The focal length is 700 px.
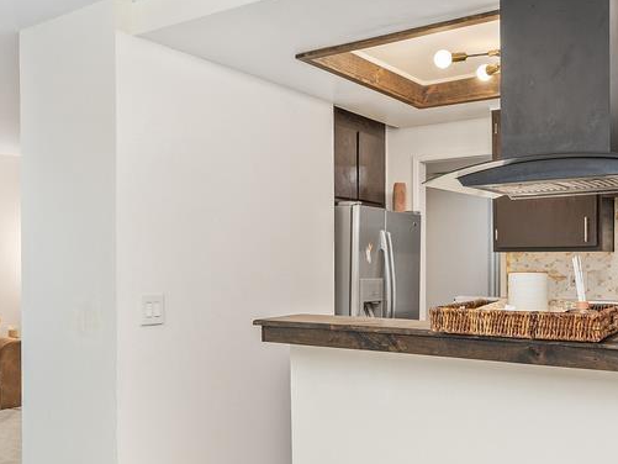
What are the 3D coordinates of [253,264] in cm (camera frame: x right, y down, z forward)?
(-29, 18, 372)

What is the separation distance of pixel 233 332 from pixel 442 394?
5.42ft

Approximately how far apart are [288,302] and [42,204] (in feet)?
4.50

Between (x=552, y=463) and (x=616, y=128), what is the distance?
3.30 feet

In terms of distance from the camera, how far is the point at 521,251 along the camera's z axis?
407 centimetres

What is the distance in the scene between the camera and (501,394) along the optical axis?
2.04 m

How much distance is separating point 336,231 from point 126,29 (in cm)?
179

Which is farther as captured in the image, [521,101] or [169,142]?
[169,142]

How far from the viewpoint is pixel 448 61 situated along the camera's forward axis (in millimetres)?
3284

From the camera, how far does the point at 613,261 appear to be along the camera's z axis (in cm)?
395

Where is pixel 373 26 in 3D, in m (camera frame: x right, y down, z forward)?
(0.27, -0.84, 2.98)

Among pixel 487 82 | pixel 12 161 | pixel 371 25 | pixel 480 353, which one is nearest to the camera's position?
pixel 480 353

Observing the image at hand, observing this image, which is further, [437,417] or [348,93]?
[348,93]

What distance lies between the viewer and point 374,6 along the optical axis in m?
2.74

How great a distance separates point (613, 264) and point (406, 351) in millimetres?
2344

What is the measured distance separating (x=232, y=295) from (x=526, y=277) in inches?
72.9

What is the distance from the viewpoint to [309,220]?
413 centimetres

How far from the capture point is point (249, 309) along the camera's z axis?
3.69 metres

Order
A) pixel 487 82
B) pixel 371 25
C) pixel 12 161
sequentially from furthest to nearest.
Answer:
pixel 12 161 > pixel 487 82 > pixel 371 25

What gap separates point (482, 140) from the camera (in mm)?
4572

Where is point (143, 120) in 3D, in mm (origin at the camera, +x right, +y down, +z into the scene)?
(-713, -476, 3146)

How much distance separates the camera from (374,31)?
304 cm

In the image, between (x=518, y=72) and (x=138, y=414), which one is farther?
(x=138, y=414)
